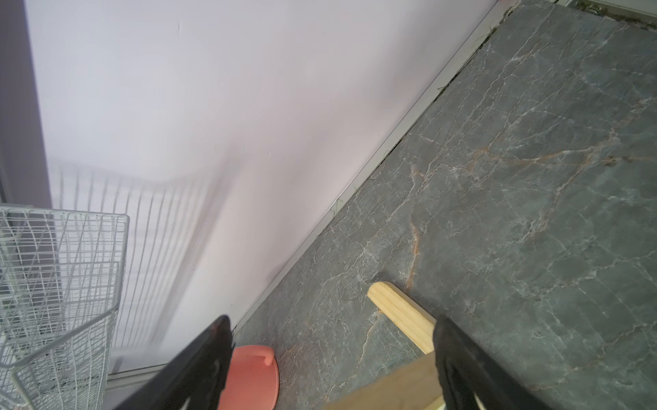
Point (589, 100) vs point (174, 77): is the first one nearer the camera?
yes
